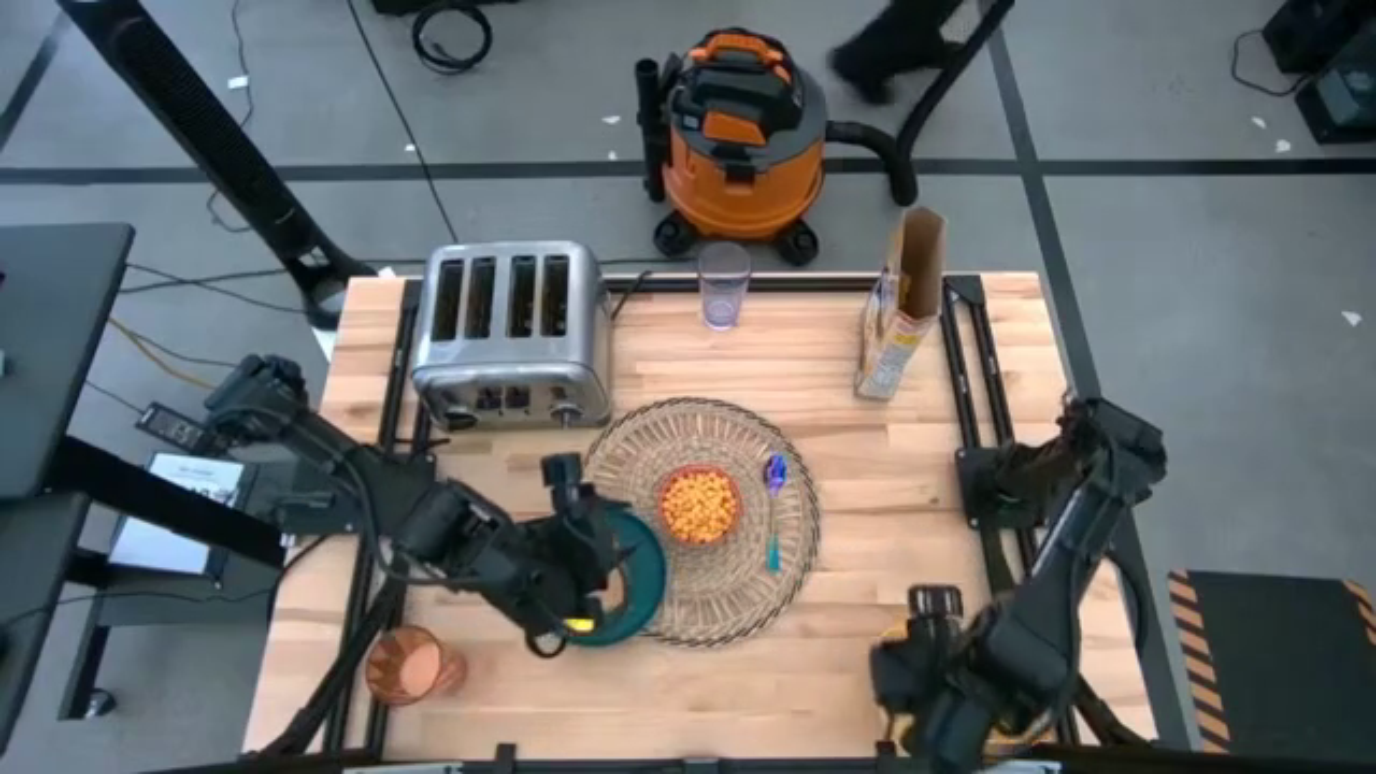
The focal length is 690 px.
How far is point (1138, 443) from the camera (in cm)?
64.5
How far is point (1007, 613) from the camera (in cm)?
54.6
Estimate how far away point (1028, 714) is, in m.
0.557
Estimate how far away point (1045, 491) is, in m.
0.878
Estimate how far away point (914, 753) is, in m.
0.580
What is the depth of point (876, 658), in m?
0.684
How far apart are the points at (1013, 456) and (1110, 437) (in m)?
0.251
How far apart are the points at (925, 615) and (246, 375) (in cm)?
73.1
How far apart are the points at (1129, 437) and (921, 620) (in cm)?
27.3
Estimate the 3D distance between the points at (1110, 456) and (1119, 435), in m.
0.076
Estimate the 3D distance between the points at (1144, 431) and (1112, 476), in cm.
10.0
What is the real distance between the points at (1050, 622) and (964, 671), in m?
0.082
